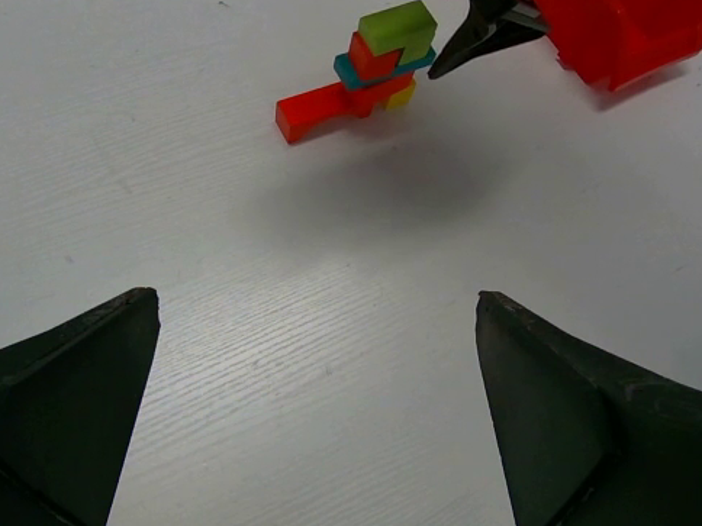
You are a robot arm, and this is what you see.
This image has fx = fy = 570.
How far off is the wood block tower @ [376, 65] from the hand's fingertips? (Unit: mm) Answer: 285 mm
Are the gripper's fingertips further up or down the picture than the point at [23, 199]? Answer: down
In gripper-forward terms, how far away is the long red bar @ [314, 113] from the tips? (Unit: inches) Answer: 10.5 in
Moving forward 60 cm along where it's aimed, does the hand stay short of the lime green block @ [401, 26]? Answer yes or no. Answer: no
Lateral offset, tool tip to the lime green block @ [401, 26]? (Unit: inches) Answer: 1.9 in right
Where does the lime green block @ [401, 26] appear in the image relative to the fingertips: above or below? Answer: above
